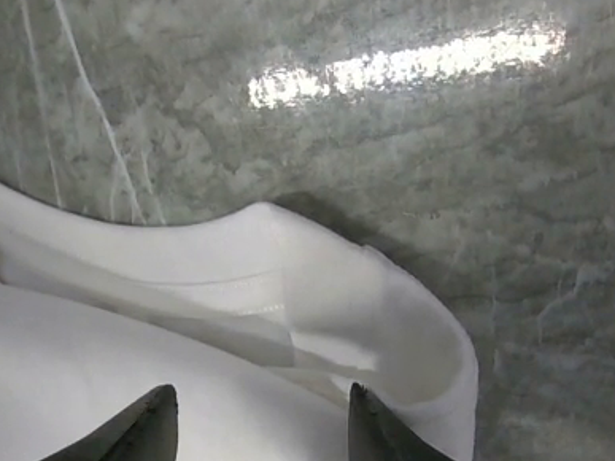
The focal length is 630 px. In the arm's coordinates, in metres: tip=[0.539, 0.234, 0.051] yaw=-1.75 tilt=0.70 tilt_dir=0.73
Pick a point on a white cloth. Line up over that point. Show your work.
White cloth: at (18, 318)
Where the gripper would land: (313, 358)
Error right in the picture ~ -0.104 m
Error up in the picture ~ -0.009 m (measured parallel to the ground, though from here the point appears above the landing spot)
Picture right, in the arm's axes = (cos(yaw), sin(yaw)) = (cos(-1.75), sin(-1.75)) = (-0.178, -0.984)
Picture up, in the arm's axes = (-sin(yaw), cos(yaw)) = (0.984, -0.178)
Move = error right * picture right + error up * picture up = -0.104 * (-0.178, -0.984) + (-0.009) * (0.984, -0.178) = (0.010, 0.104) m
Target = tip + move = (0.539, 0.234) + (0.010, 0.104) = (0.549, 0.338) m
Length of the move = sqrt(0.010**2 + 0.104**2) = 0.104 m
Already lined up (within 0.02 m)? 0.104 >= 0.02, so no
